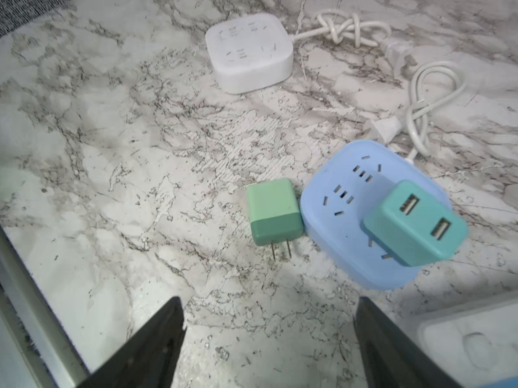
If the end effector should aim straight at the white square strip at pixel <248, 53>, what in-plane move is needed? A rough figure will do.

left: 32 mm; up: 107 mm

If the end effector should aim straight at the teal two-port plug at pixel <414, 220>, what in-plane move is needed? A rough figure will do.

right: 76 mm; up: 20 mm

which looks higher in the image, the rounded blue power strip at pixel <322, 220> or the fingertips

the rounded blue power strip at pixel <322, 220>

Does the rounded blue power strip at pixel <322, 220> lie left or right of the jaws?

right

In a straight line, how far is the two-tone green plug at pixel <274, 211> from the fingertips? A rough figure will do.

90 mm

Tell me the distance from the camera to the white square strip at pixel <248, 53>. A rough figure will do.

259 mm

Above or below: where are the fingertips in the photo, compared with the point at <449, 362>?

above

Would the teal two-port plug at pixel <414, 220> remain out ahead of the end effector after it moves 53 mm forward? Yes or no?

no

